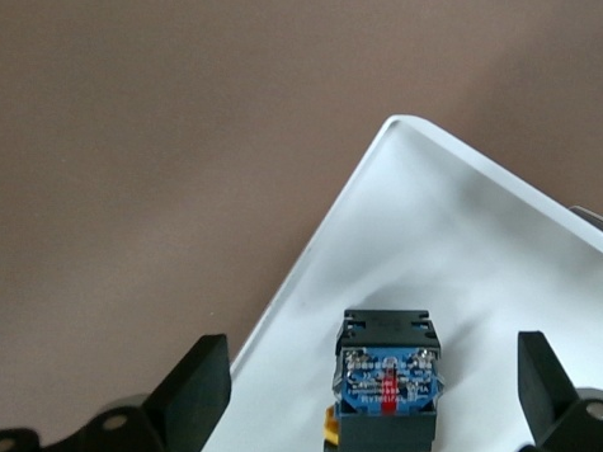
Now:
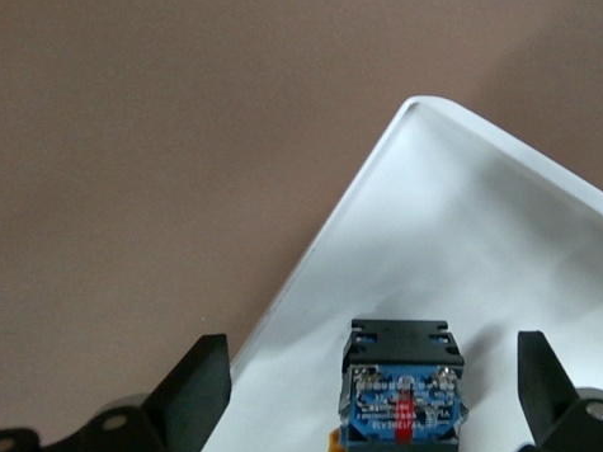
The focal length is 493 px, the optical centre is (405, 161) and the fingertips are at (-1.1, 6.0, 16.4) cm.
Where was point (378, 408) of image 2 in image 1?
[367, 384]
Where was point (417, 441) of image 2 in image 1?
[400, 412]
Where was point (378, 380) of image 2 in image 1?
[366, 361]
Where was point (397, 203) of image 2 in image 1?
[384, 208]
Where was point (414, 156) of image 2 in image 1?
[398, 167]
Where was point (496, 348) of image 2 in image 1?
[473, 334]
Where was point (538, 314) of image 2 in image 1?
[513, 306]
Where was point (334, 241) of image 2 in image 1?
[328, 242]
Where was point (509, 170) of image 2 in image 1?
[483, 181]
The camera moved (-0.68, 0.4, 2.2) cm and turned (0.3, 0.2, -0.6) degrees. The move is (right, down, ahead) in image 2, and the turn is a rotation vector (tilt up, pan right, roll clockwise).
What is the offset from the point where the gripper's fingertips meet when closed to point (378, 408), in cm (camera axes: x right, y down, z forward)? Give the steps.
Match in image 1: (367, 384)
Lens distortion: small
Corrected for the turn = (367, 384) rotated by (-0.3, -0.2, 0.6) degrees = (363, 387)
Shift in y = 387 - 408 = -21 px
Pixels from centre = 387 - 161 = 226 px
Depth = (focal length · move down - pixels from centre · move ahead) / shift = (493 · 0.4 - 226 · 2.2) / (-21) = (197.2 - 497.2) / (-21) = -300 / (-21) = 14.3 cm
Right of the camera = (x - centre x) · depth / focal length = (378 - 405) · 14.3 / 493 = -0.8 cm
Down from the camera = (y - centre y) · depth / focal length = (408 - 161) · 14.3 / 493 = 7.2 cm
Offset = (right, down, depth) - fingertips = (-0.8, 7.2, 14.3) - (-1.1, 6.0, 16.4) = (0.3, 1.2, -2.1) cm
If I closed now, would that point be between the fingertips? yes
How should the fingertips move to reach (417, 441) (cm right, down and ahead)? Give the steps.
Match in image 1: (400, 412)
Lens distortion: small
Corrected for the turn = (400, 412) rotated by (-0.3, -0.2, 0.6) degrees = (396, 415)
Shift in y = 415 - 441 = -26 px
Pixels from centre = 415 - 161 = 254 px
Depth = (focal length · move down - pixels from centre · move ahead) / shift = (493 · 0.4 - 254 · 2.2) / (-26) = (197.2 - 558.8) / (-26) = -361.6 / (-26) = 13.9 cm
Right of the camera = (x - centre x) · depth / focal length = (417 - 405) · 13.9 / 493 = 0.3 cm
Down from the camera = (y - centre y) · depth / focal length = (441 - 161) · 13.9 / 493 = 7.9 cm
Offset = (right, down, depth) - fingertips = (0.3, 7.9, 13.9) - (-1.1, 6.0, 16.4) = (1.4, 1.9, -2.5) cm
If I closed now, would that point be between the fingertips? maybe
